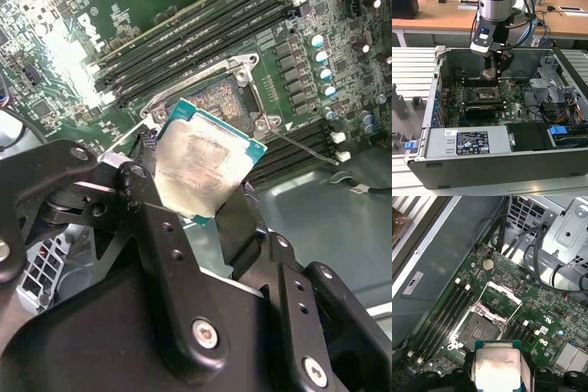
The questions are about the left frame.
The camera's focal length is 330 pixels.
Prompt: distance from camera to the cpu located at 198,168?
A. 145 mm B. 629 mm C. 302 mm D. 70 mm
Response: A

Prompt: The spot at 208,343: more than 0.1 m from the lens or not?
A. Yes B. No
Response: B

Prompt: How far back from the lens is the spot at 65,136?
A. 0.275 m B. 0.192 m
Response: A

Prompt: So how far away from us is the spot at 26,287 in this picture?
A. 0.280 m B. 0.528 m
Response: A

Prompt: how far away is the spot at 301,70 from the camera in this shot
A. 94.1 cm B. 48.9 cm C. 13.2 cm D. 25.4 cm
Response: D

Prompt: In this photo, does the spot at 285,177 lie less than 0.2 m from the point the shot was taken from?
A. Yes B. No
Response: B

